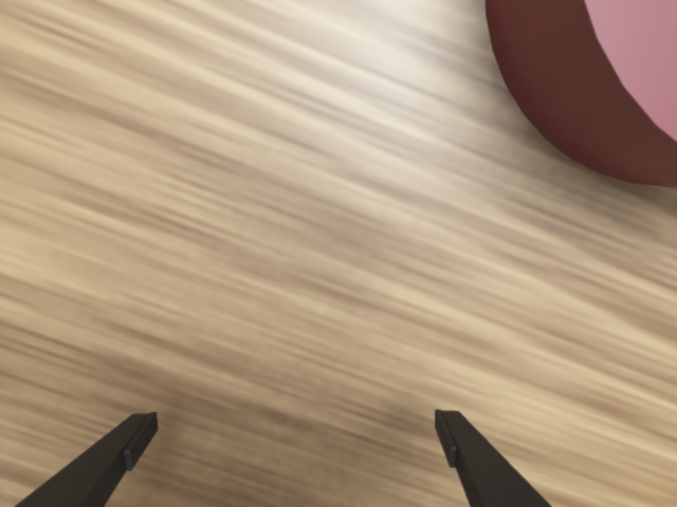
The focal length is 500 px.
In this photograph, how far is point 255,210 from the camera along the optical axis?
0.140m

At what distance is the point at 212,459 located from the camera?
0.502 feet

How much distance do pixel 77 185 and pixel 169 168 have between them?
2.6 centimetres

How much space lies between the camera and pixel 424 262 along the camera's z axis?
0.469ft

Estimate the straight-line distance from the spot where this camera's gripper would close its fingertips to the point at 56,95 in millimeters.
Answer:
107

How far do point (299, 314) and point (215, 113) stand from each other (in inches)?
2.40

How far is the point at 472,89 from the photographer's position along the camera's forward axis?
13.5 centimetres

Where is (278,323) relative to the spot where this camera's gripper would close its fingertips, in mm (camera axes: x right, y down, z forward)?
(-7, -22, 18)

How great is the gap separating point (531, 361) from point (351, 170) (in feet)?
0.256

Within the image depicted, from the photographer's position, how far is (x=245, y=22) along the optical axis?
0.430 feet

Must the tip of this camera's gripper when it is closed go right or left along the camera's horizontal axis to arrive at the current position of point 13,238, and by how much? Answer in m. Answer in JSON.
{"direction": "left", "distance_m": 0.081}

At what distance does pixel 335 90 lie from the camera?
0.441 feet

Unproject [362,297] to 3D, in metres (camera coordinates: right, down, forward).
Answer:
(0.007, 0.013, 0.145)

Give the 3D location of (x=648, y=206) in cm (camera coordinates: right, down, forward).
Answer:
(8.8, -1.3, 14.1)

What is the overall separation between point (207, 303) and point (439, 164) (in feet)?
0.253

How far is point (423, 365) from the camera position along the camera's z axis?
148mm

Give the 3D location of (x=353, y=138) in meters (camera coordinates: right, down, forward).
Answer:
(0.004, -0.032, 0.137)

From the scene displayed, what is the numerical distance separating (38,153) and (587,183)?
0.152m

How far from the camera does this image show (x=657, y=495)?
0.157 meters

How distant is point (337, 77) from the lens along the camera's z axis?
134 millimetres

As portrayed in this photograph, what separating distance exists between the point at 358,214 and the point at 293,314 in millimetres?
35
